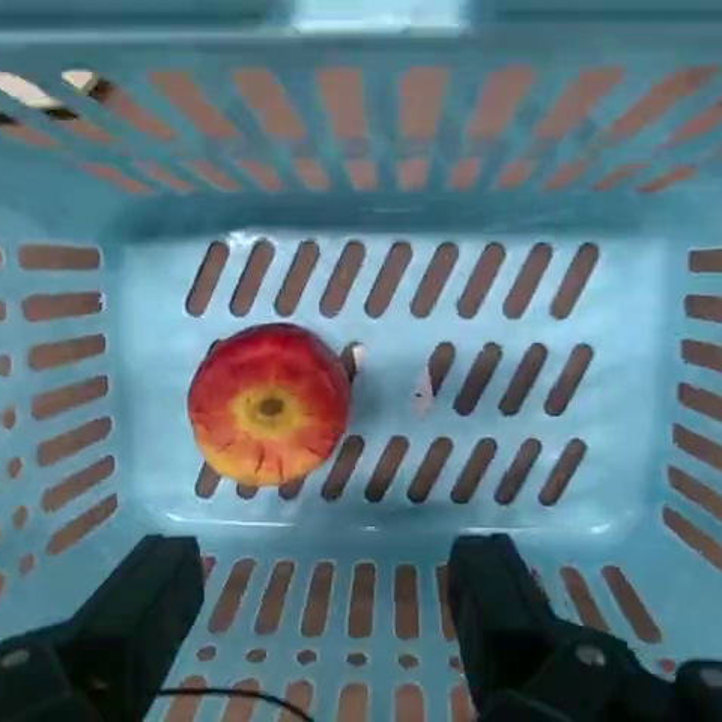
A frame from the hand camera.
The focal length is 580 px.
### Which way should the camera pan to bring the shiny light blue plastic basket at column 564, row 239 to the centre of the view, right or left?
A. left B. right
B. right

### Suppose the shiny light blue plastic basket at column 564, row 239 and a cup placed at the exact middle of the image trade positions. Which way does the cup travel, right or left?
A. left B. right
B. right

